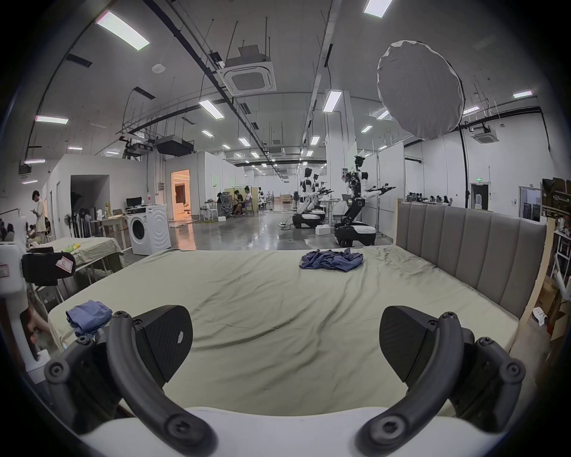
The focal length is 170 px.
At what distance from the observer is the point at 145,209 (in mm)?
2149

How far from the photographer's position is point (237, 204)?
7.104 m

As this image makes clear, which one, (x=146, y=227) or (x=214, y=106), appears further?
(x=214, y=106)

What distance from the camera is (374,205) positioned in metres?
3.543

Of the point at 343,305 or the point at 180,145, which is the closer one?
the point at 343,305

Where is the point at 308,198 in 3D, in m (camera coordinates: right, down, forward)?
(0.591, -0.795, 4.282)

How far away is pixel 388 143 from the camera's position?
24.893 feet

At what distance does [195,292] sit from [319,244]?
8.340 ft

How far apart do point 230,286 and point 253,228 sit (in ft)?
13.688

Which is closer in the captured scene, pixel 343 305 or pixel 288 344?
pixel 288 344

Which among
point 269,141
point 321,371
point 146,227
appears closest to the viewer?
point 321,371

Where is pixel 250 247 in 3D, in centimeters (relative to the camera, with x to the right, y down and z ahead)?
(-64.2, 35.2, 307.1)

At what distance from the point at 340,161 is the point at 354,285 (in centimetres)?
621.5

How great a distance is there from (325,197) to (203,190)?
17.408ft

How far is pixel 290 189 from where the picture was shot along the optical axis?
25.603 feet

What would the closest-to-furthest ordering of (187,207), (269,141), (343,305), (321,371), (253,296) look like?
(321,371)
(343,305)
(253,296)
(187,207)
(269,141)

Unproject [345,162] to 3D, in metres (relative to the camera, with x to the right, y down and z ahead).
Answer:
(2.287, -2.509, 5.875)

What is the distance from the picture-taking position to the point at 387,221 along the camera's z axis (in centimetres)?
299.5

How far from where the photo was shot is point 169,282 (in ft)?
2.244

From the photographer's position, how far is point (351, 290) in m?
0.635

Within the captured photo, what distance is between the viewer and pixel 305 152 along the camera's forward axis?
8.012 meters

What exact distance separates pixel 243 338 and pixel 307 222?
3954 mm

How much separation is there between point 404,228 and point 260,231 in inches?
145.11
